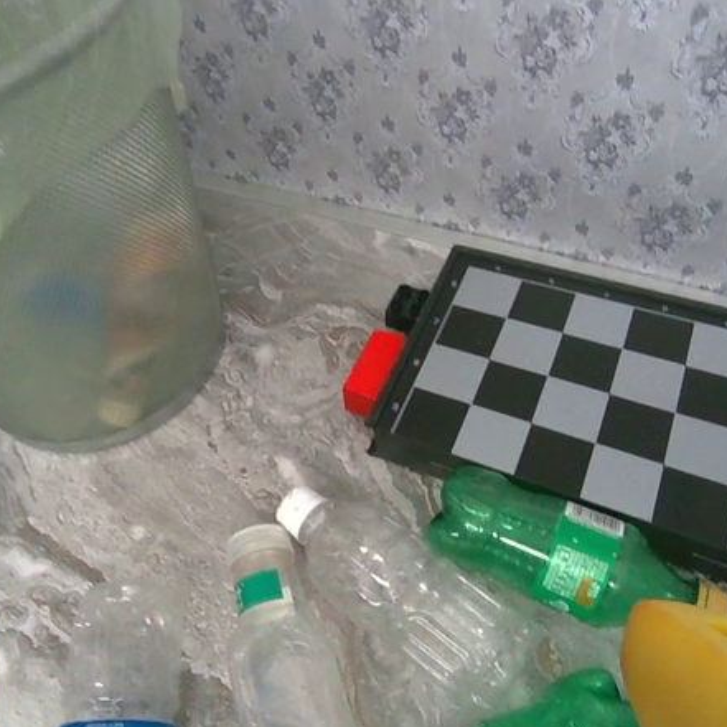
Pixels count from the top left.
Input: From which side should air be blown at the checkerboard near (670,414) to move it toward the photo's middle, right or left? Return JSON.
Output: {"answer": "right"}
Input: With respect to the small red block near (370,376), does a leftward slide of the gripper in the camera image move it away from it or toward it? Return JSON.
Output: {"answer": "away from it"}
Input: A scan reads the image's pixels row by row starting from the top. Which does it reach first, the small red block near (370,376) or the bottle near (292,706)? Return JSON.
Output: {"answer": "the small red block"}
